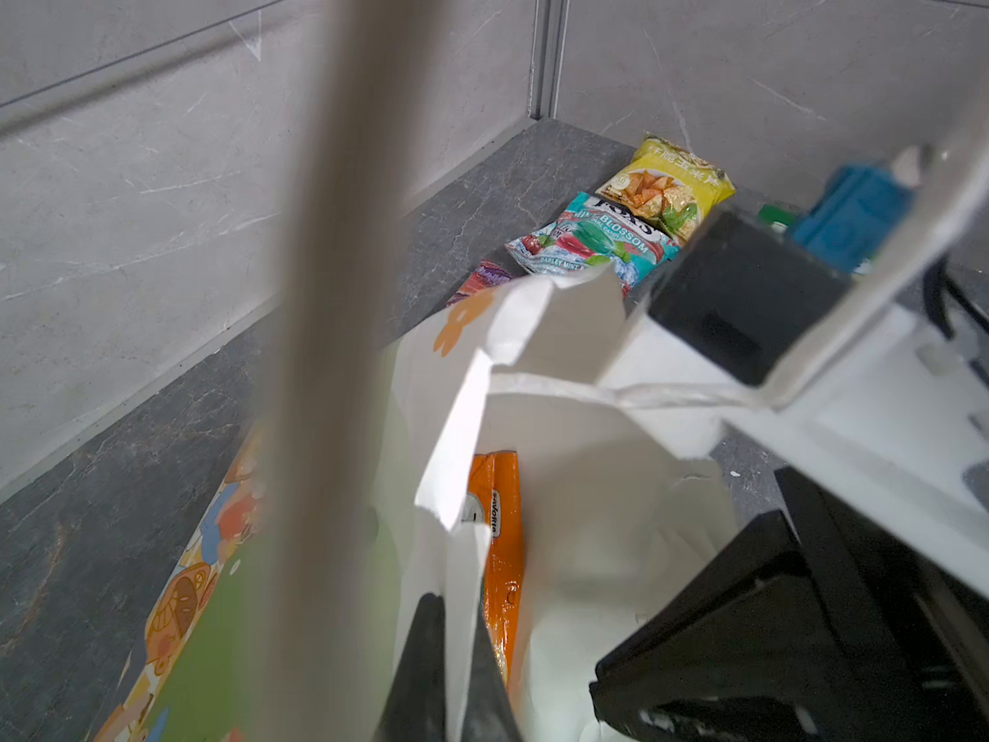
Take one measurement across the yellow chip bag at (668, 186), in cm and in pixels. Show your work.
Real size ~ 10.0 cm
Edges: (648, 222), (689, 151)
Apparent size = sqrt((689 - 648)**2 + (222 - 151)**2) = 82 px
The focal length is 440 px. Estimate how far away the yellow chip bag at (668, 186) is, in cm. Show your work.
Distance from the camera = focal length * real size / apparent size = 440 * 10.0 / 82 = 53.7 cm
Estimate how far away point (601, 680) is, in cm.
14.2
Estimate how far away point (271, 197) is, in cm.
45.8
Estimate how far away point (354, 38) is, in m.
0.446
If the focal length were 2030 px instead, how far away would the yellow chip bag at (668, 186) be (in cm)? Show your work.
Distance from the camera = focal length * real size / apparent size = 2030 * 10.0 / 82 = 247.6 cm
